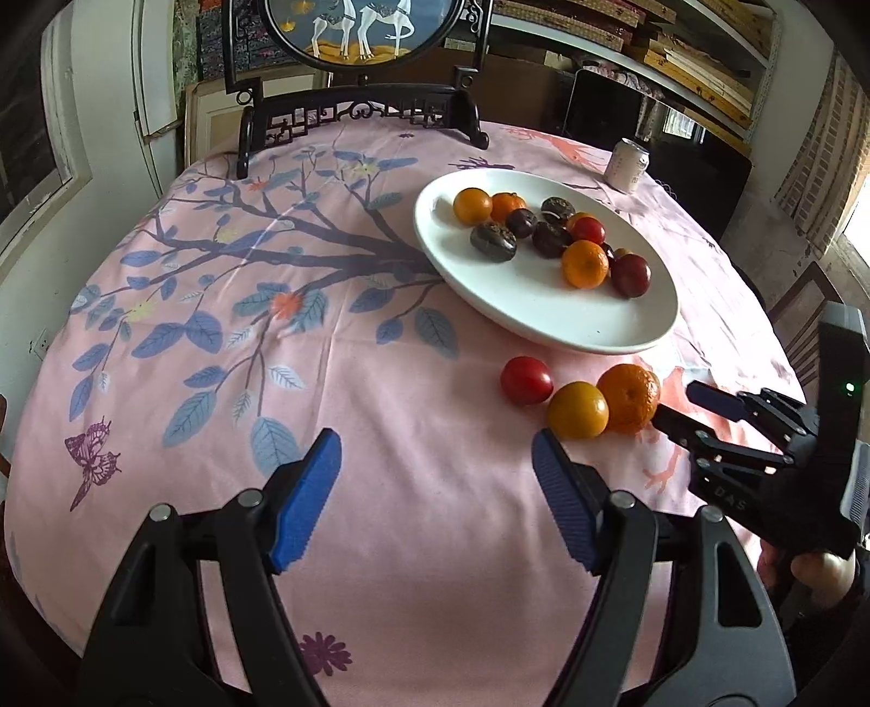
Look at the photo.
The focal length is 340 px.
Prompt: Would you mind estimating how wide the red tomato-like fruit at pixel (527, 384) is in meters? Number only.
Response: 0.030

Prompt: Quick check: how far is the red tomato-like fruit at pixel (527, 384) from the small dark fruit at pixel (490, 236) in meters? Number only.
Response: 0.129

Prompt: How far back from the lens is the small dark fruit at pixel (490, 236) in meters? Number only.
Response: 0.255

Prompt: What depth would a depth sensor at the camera report for the white plate in meters? Number only.
Response: 0.253

Prompt: Work out how far the red tomato at pixel (584, 229) is from the camera's viewpoint. Report lengths in meters. Number only.
Response: 0.263

